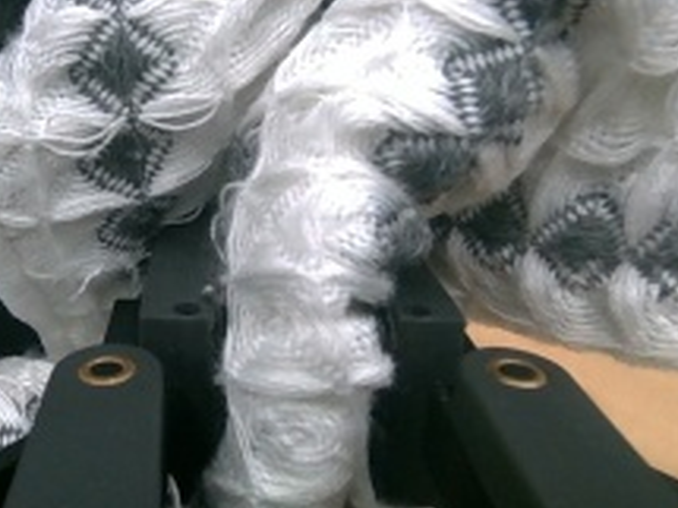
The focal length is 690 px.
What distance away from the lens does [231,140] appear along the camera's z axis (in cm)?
8.5

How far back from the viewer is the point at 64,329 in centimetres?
9.5

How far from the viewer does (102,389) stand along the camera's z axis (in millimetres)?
66

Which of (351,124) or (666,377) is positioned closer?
(351,124)

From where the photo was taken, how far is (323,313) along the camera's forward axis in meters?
0.07

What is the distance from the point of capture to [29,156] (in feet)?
0.26

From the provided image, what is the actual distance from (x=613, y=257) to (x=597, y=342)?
0.038 feet

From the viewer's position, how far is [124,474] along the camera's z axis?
0.184 feet

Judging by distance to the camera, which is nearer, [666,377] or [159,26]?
[159,26]

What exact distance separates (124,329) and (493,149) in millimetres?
49

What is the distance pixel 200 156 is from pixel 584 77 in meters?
0.04

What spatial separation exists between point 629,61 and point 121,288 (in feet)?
0.22

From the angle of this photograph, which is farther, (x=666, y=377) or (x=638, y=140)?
(x=666, y=377)

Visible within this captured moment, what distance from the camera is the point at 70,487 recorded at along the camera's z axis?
5.4 centimetres

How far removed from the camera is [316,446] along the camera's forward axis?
0.244ft

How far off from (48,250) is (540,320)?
6.5 centimetres

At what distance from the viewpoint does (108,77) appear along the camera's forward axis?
77mm

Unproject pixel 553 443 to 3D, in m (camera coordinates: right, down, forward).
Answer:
(0.019, 0.017, 0.067)

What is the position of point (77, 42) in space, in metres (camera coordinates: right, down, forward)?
(-0.030, -0.025, 0.075)

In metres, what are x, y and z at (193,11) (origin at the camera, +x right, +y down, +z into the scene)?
(-0.017, -0.028, 0.076)

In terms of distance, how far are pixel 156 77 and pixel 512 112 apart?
40mm
